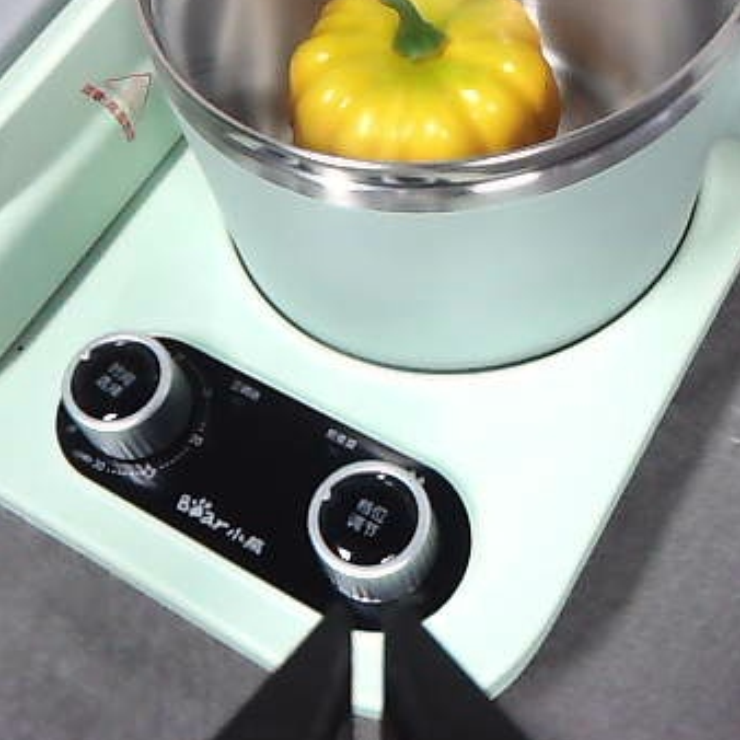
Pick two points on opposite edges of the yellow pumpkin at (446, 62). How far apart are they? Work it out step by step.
Physical size ≈ 7.4 cm
Opposite edges: (290, 62), (546, 62)
Size in pixels = 546 − 290 = 256 px
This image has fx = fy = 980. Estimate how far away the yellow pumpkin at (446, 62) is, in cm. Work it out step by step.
Distance = focal length × physical size ÷ size in pixels = 980 × 7.4 ÷ 256 = 28.3 cm
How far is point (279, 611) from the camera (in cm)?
26.7
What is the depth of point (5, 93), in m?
0.308
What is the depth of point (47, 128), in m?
0.308
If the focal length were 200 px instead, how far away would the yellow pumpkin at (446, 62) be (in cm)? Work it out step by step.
Distance = focal length × physical size ÷ size in pixels = 200 × 7.4 ÷ 256 = 5.8 cm
